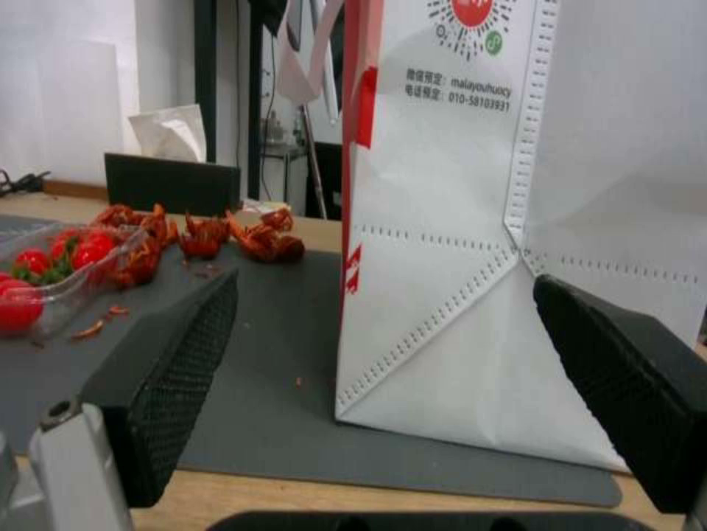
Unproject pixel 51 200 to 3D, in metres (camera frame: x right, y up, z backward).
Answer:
(-0.578, 0.098, -0.675)

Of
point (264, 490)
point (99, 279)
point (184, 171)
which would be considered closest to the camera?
point (264, 490)

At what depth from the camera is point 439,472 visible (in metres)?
0.194

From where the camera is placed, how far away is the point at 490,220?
0.194 meters

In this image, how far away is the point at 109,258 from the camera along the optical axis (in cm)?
34.3

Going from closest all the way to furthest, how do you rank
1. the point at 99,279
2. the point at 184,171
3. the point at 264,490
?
the point at 264,490 < the point at 99,279 < the point at 184,171

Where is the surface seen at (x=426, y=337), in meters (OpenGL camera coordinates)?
(0.042, -0.030, -0.206)

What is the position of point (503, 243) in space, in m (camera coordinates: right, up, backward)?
(0.082, 0.010, -0.196)

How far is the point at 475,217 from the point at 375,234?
0.179 ft

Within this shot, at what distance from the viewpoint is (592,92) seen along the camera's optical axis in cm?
17.9

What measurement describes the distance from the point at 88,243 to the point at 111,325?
10.3 centimetres

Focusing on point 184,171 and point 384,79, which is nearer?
point 384,79

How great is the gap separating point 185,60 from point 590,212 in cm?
98.4

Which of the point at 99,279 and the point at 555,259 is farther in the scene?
the point at 99,279

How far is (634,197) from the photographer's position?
180mm

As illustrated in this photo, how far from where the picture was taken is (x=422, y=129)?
18.9cm

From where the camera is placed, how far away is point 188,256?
46.4 centimetres

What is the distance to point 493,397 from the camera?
0.677ft

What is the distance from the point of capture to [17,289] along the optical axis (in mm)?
266

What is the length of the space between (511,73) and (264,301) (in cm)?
28.5

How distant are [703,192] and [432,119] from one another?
5.30 inches

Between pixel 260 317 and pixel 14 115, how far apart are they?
0.793 meters

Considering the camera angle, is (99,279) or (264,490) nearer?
(264,490)
